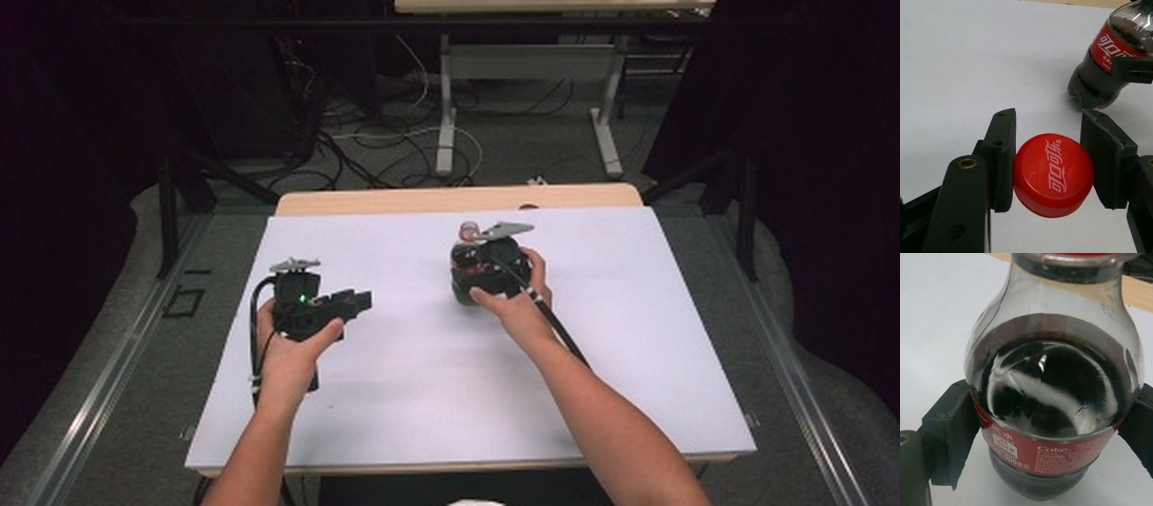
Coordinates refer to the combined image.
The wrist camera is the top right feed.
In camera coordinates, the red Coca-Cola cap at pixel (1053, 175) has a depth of 8.6 centimetres.
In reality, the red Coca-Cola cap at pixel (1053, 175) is 3.1 centimetres wide.
